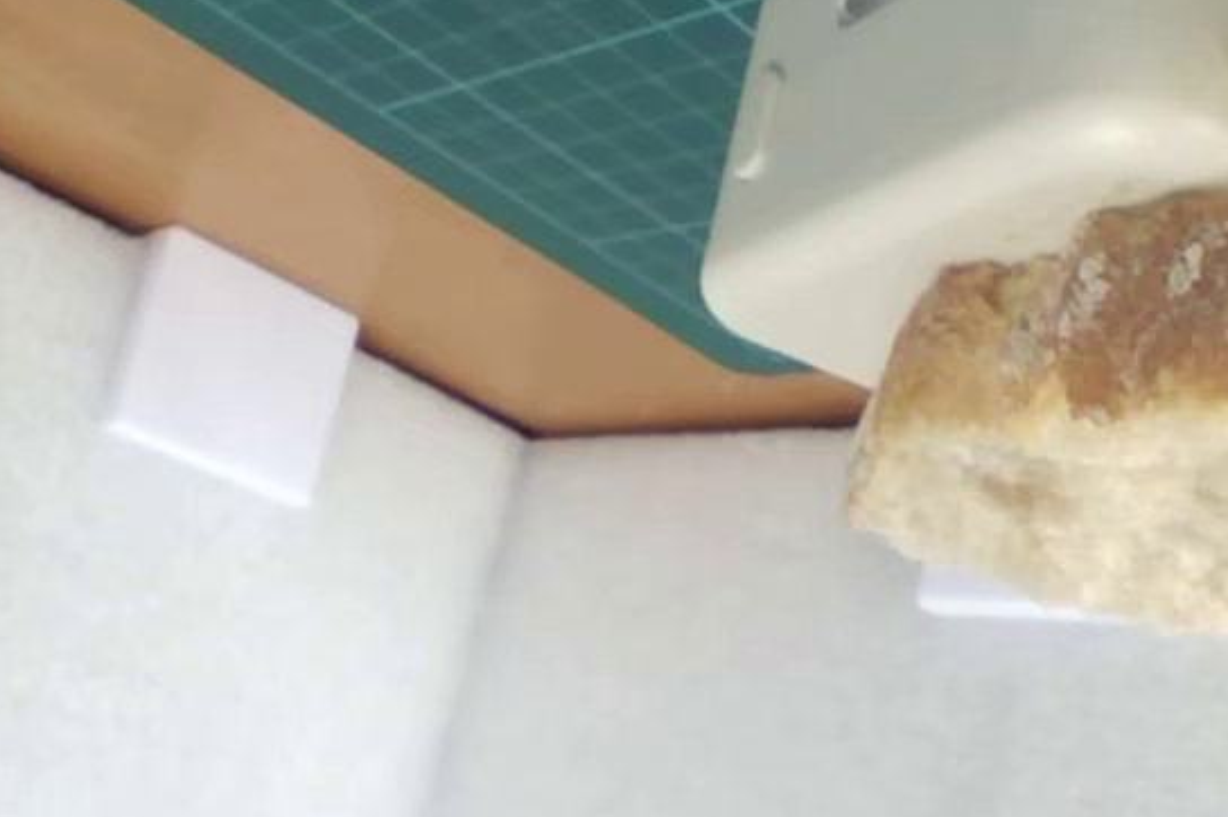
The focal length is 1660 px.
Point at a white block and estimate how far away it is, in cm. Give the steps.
Location: (238, 344)
Edge pixels: (129, 323), (336, 408)
Span in the image = sqrt((336 - 129)^2 + (408 - 323)^2) = 224 px
Real span: about 7.8 cm
Depth = focal length * real span / span in the image = 1660 * 7.8 / 224 = 57.8 cm
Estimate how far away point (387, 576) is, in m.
0.595
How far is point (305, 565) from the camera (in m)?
0.572
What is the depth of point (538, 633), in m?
0.595
